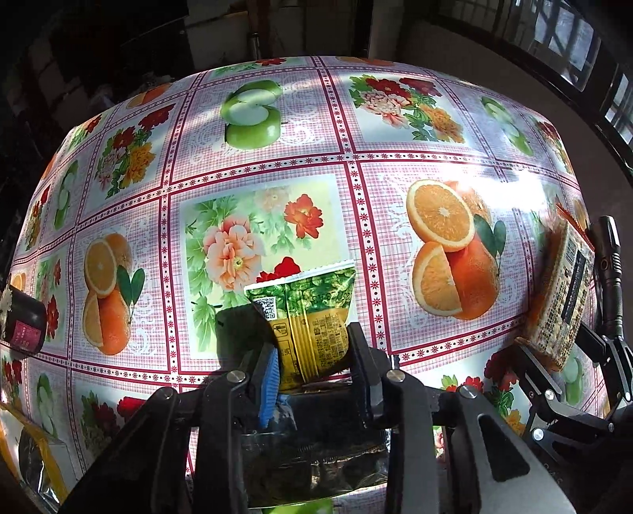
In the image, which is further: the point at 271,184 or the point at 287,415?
the point at 271,184

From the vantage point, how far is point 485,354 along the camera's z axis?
121 mm

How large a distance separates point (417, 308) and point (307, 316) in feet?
0.213

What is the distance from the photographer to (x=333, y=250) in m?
0.130

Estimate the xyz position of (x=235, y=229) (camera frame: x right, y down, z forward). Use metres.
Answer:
(-0.046, -0.021, 0.133)

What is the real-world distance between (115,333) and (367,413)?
169 mm

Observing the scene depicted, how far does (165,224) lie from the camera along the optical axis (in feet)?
0.444

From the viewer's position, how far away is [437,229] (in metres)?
0.131

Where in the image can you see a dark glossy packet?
(316,470)

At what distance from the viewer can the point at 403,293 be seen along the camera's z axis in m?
0.128

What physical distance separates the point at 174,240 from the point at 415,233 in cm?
14.6

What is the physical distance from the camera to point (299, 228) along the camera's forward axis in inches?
5.18

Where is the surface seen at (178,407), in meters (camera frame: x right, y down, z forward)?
(-0.046, 0.048, 0.062)

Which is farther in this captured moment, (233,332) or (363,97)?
(363,97)

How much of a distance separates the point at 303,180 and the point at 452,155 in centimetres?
11.1

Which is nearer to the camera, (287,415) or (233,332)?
(287,415)

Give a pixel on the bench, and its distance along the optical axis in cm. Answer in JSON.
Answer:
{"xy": [395, 131], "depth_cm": 14.7}

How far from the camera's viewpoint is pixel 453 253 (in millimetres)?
129

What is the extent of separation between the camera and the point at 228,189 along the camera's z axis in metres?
0.137
